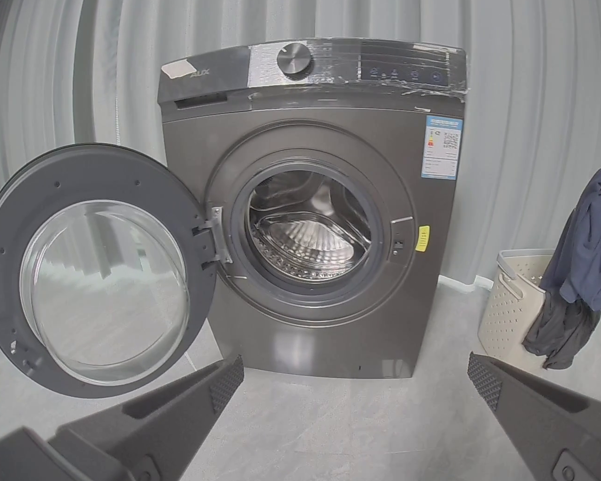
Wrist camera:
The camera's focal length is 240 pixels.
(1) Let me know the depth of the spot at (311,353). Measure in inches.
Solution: Close to 24.6 inches.
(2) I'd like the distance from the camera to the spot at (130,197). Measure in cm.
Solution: 36.4 centimeters from the camera.
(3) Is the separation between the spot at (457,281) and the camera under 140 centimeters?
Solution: Yes.
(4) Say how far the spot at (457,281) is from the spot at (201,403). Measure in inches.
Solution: 48.5 inches
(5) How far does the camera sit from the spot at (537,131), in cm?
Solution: Its depth is about 61.9 centimeters.
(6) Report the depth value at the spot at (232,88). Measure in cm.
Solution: 38.2 centimeters from the camera.
